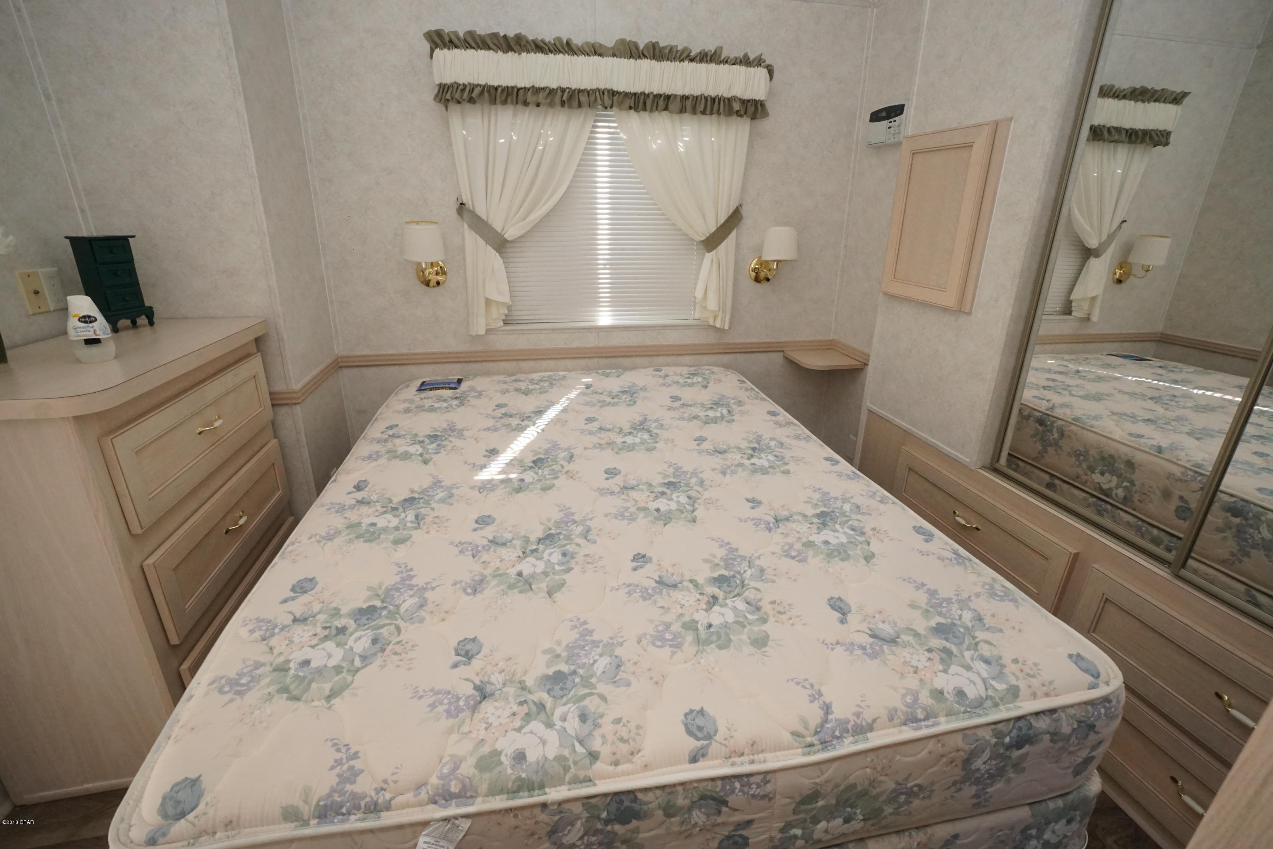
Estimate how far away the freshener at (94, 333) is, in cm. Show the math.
Opposite edges: (79, 295), (95, 362)
Physical size ≈ 16.6 cm
Apparent size = √((95 - 79)² + (362 - 295)²) = 69 px
Focal length ≈ 530 px
Distance = focal length × physical size / apparent size = 530 × 16.6 / 69 = 127.5 cm
